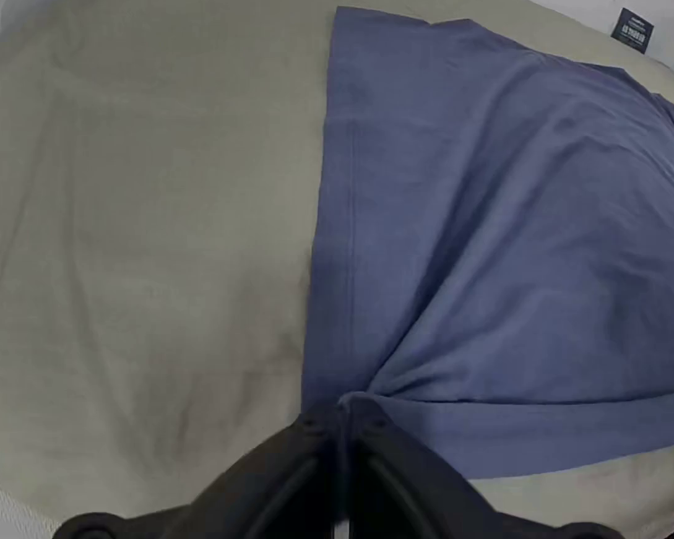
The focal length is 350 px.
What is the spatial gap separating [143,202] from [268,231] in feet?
0.26

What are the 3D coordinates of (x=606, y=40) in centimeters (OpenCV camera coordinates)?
(81.5, -68.6, 69.5)

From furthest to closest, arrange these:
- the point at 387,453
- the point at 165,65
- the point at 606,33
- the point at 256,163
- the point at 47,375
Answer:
the point at 606,33 → the point at 165,65 → the point at 256,163 → the point at 47,375 → the point at 387,453

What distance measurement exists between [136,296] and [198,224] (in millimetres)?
51

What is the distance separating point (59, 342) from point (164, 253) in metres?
0.07

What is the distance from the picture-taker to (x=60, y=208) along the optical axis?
0.581 feet

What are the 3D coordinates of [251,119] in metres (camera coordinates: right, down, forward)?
(-0.061, -0.105, 0.227)

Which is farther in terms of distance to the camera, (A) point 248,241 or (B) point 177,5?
(B) point 177,5

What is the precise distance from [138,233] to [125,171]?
5.4 centimetres

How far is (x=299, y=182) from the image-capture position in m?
0.20

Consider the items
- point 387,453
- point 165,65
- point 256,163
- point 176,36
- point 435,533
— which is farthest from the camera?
point 176,36

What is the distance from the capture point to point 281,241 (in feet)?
0.59

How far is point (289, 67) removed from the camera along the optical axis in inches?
10.64

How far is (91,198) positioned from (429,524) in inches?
9.16

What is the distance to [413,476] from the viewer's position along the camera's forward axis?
0.225ft

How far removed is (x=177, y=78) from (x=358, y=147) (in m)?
0.17

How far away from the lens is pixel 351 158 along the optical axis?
217 mm

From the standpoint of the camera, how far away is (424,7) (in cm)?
43.8

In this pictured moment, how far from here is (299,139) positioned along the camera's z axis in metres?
0.22

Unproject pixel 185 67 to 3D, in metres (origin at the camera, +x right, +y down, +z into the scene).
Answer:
(-0.137, -0.180, 0.263)

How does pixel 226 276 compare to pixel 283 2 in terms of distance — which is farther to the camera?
pixel 283 2

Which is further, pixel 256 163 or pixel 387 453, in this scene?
pixel 256 163

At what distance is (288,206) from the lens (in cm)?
19.2
